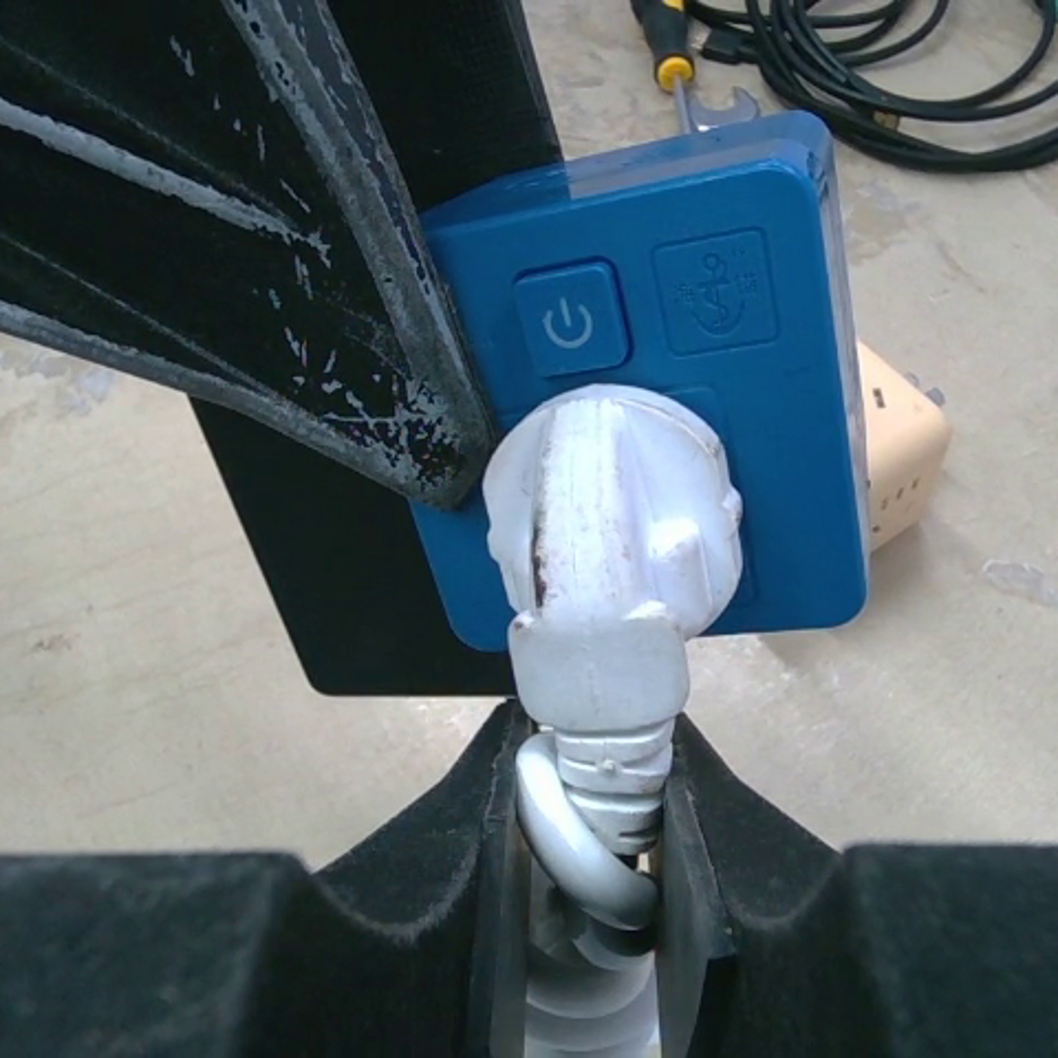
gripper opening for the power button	12 millimeters
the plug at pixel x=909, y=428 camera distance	287 millimeters
